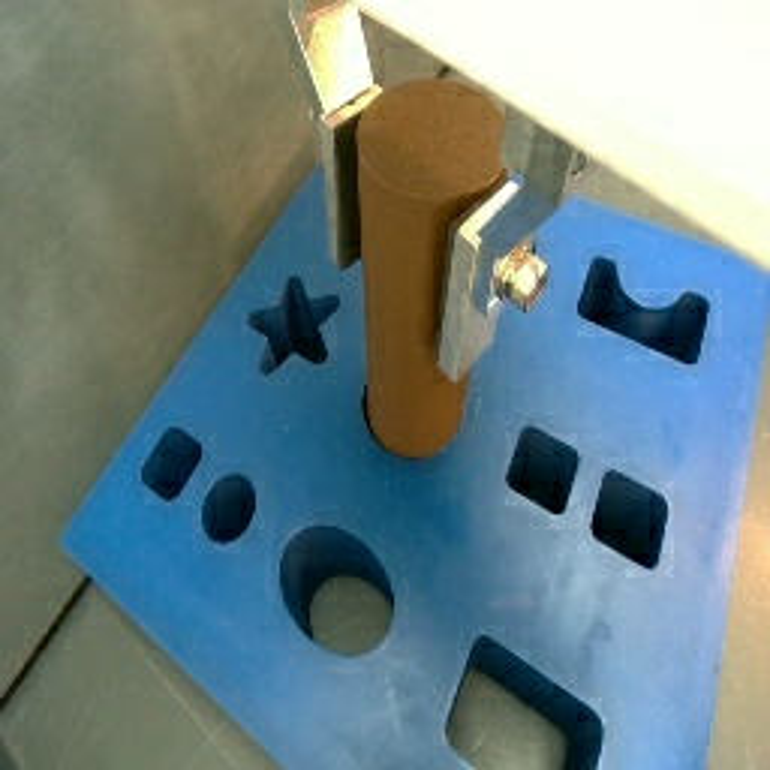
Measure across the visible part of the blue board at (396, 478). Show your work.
Physical size ≈ 24.4 cm
Edges: (123, 448), (739, 517)
Size in the image = √((739 - 123)² + (517 - 448)²) = 620 px
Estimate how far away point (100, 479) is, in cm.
20.1
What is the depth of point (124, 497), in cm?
19.6
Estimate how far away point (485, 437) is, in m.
0.19
